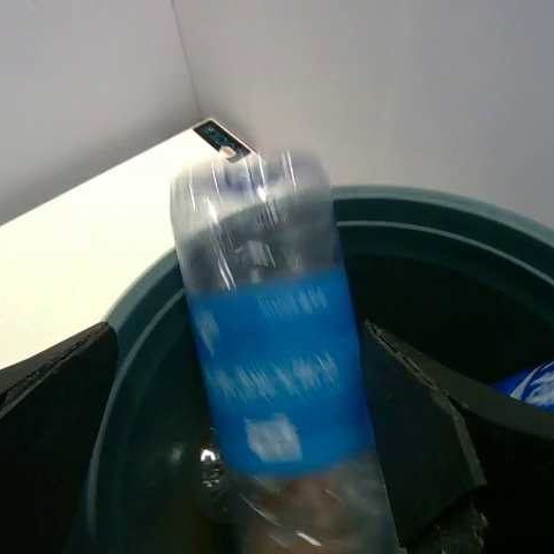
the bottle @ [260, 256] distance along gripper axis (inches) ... 1.1
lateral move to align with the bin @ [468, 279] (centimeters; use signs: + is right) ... 10.5
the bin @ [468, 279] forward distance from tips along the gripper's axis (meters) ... 0.053
